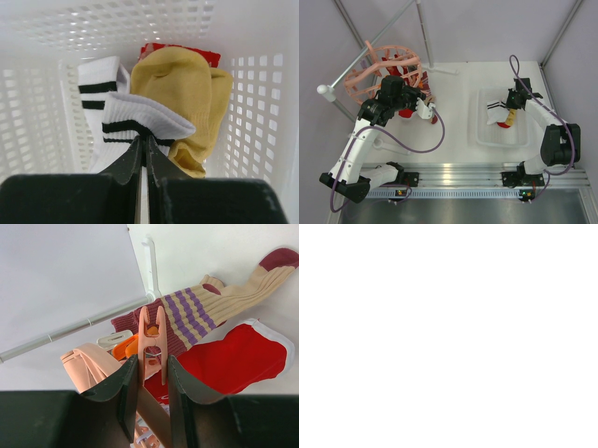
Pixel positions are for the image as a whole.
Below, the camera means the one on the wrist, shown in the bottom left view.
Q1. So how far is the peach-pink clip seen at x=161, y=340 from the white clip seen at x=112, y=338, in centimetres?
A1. approximately 12.8 cm

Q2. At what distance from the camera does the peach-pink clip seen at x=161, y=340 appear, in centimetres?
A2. approximately 13.1 cm

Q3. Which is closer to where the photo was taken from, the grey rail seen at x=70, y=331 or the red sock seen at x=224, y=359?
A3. the red sock

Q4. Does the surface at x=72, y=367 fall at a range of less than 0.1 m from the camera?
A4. nope

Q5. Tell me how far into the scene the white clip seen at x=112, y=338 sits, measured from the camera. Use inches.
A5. approximately 9.6 in

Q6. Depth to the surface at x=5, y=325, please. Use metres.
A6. approximately 0.469 m

